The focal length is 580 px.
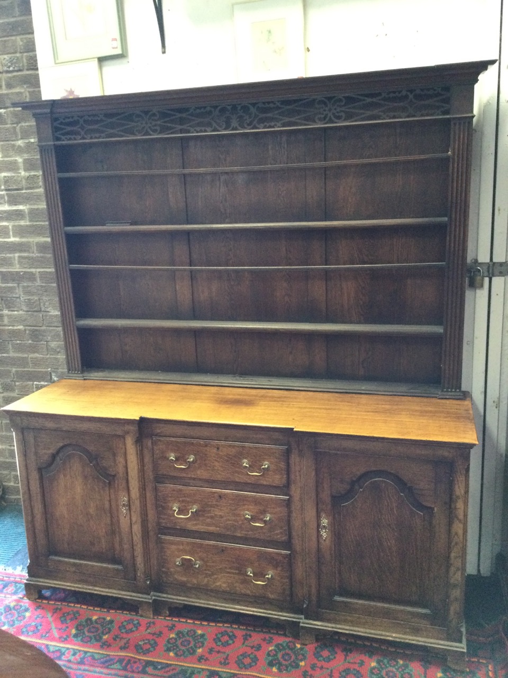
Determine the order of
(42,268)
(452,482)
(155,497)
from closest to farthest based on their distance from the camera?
(452,482), (155,497), (42,268)

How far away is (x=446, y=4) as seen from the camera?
6.82 ft

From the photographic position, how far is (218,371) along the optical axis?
8.38 feet

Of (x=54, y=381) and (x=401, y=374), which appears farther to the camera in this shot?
(x=54, y=381)

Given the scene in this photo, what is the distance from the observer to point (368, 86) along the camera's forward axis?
205cm

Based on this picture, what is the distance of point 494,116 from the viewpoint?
6.94 feet

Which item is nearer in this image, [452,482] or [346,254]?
[452,482]

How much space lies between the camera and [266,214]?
2357 millimetres

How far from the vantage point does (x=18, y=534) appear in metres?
2.88

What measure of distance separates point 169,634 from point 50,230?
1.70 m

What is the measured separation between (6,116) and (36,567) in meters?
2.01

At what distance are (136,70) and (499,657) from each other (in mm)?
2629

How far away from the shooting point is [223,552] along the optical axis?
85.3 inches

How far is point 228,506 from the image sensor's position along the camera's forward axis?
84.0 inches

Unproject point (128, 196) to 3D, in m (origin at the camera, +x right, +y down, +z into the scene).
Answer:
(-0.54, -0.61, 2.50)

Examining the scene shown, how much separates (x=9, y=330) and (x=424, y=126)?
2.14 m

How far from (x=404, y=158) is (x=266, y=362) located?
972mm

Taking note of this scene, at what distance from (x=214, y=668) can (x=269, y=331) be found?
4.03 feet

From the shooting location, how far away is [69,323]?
2592 mm

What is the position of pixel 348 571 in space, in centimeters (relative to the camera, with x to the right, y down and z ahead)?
(33, 82, 205)

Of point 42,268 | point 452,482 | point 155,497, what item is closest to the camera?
point 452,482

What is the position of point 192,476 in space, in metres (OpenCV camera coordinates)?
(-0.23, 0.51, 2.16)
